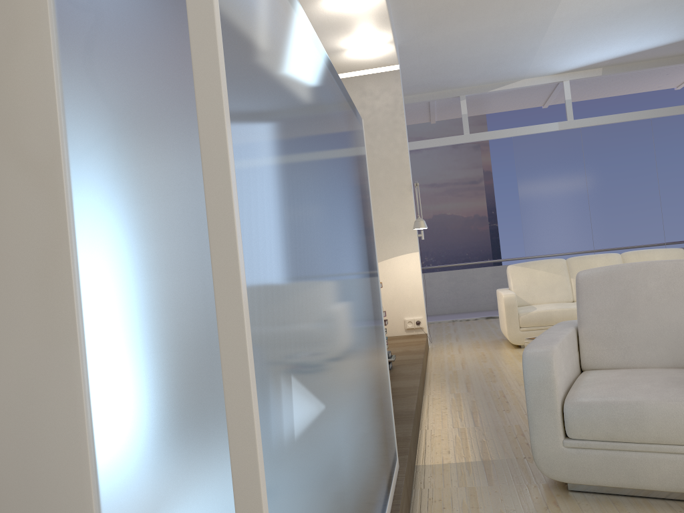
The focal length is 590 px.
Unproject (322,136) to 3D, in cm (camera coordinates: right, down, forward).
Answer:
(-5, -29, 142)

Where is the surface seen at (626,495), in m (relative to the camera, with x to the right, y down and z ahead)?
(1.08, 0.91, 2.26)

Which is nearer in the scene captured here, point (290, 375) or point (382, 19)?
point (290, 375)

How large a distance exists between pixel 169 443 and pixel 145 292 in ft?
0.63

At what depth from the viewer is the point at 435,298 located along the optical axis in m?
10.3

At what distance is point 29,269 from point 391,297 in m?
6.07

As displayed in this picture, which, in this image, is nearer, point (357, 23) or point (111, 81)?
point (111, 81)

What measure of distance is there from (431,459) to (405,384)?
1.08m

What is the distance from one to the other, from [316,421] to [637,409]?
1.64 meters

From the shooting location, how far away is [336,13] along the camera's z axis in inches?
206

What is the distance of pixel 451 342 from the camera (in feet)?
22.8

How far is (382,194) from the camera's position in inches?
267

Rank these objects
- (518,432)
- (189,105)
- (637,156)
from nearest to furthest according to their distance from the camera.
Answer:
(189,105), (518,432), (637,156)

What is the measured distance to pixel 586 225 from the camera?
8.88 meters

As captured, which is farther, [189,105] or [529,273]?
[529,273]

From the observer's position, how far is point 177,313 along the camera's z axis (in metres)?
0.74

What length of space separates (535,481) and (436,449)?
649mm

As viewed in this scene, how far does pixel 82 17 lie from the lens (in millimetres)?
770

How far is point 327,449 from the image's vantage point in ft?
3.64

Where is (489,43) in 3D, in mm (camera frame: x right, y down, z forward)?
(1822, -2640, 7329)

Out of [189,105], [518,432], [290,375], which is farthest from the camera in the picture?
[518,432]

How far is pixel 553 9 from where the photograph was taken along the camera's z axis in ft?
21.4

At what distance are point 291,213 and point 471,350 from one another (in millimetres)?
5457
